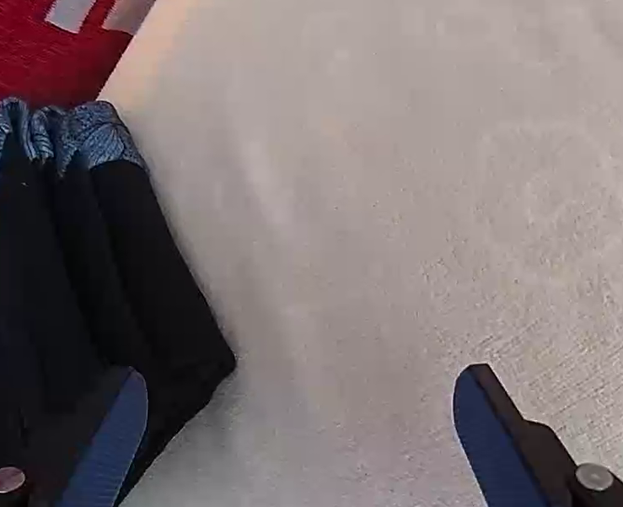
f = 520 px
The picture puts point x=504, y=491 at a depth of 8.3 cm.
Out of point x=410, y=60 and point x=510, y=253, closest to the camera is point x=510, y=253.
Along the camera's viewing axis, point x=132, y=169 is 23.7 cm out.
Between point x=481, y=37 and point x=172, y=419, the one more in the foreground is point x=481, y=37.
The direct distance between point x=172, y=419 and point x=132, y=169 works out to 11.7 cm.
